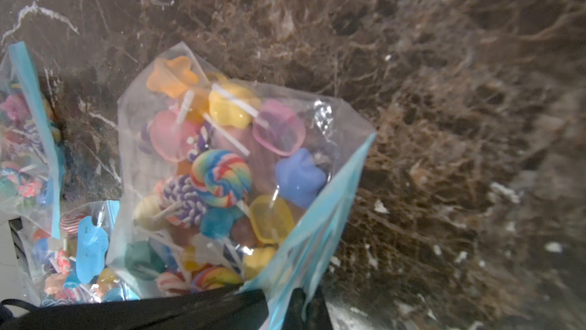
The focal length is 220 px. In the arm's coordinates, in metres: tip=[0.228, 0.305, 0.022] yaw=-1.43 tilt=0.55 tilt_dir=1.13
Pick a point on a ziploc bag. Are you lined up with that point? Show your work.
Ziploc bag: at (71, 277)
Where the gripper would land: (320, 280)
Offset right in the image ≈ -0.249 m
Offset up in the image ≈ -0.062 m
Image right, in the arm's axes = (cos(yaw), sin(yaw)) = (cos(-1.43), sin(-1.43)) = (0.140, -0.990)
Image up, in the arm's axes = (-sin(yaw), cos(yaw)) = (0.990, 0.140)
Move = offset right × image right + offset up × image up = -0.249 × (0.140, -0.990) + (-0.062) × (0.990, 0.140) = (-0.096, 0.238) m
New position = tip + move = (0.228, 0.305) + (-0.096, 0.238) = (0.132, 0.543) m
Length of the move = √((-0.096)² + 0.238²) = 0.257 m
Lined up (within 0.02 m)? 0.257 ≥ 0.02, so no
